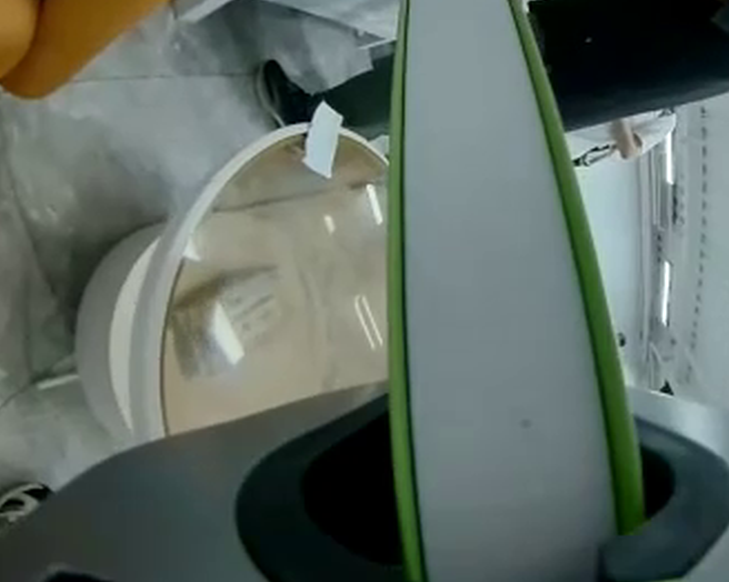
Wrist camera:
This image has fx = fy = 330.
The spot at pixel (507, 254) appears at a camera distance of 2.8 in.
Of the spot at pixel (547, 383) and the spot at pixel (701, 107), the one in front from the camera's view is the spot at pixel (547, 383).
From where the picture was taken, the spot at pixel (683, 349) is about 139.0 in away.
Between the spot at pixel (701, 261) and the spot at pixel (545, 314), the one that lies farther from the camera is the spot at pixel (701, 261).
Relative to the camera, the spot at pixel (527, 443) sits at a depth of 2.4 in.
